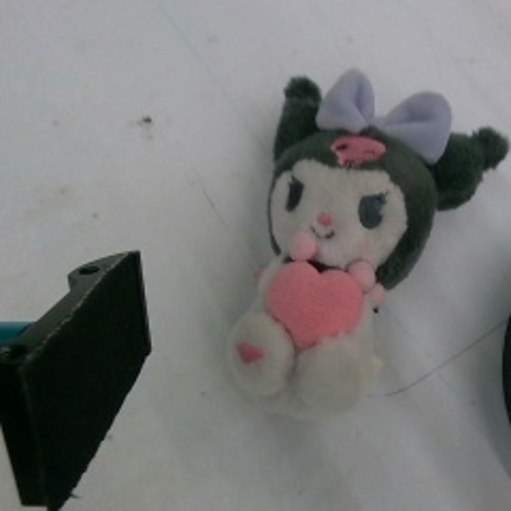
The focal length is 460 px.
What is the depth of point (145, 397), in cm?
18.0
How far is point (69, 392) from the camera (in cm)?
6.4
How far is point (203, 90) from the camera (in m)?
0.228
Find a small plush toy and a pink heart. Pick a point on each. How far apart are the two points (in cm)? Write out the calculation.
Small plush toy: pixel (371, 171), depth ≈ 15.3 cm
Pink heart: pixel (314, 301), depth ≈ 13.8 cm
Gap in the image plane ≈ 4.6 cm
Depth gap = 15.3 - 13.8 = 1.5 cm
Straight-line distance = √(gap in the image plane² + depth gap²) = √(4.6² + 1.5²) = 4.8 cm
